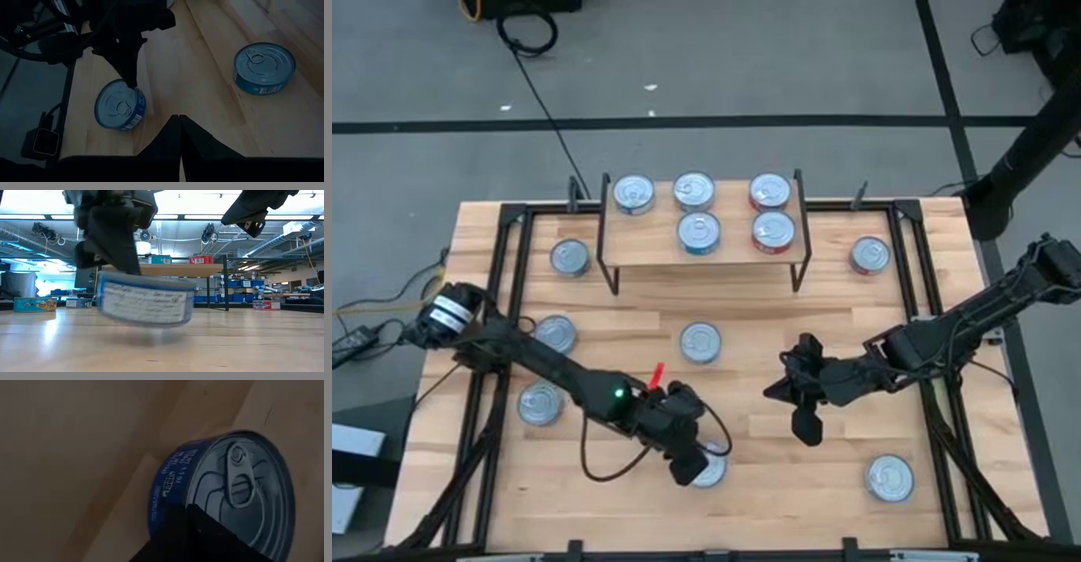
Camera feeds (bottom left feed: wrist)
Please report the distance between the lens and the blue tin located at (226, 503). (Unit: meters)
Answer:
0.130 meters
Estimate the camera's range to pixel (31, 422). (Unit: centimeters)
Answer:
13.9 centimeters
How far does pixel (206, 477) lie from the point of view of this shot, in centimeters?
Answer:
12.5 centimeters
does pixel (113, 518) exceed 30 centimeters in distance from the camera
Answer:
no
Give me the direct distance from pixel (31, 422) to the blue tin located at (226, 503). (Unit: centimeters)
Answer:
11.4 centimeters
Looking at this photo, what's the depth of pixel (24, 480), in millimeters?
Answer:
138 millimeters
